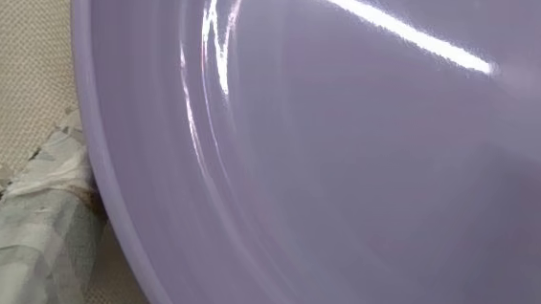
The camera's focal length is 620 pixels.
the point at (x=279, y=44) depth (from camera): 14.2 centimeters
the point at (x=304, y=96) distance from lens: 14.2 centimeters
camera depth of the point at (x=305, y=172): 14.0 centimeters
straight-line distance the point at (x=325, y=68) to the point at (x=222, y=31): 2.5 centimeters
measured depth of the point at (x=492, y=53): 15.6 centimeters
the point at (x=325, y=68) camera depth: 14.4 centimeters
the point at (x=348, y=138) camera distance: 14.4 centimeters
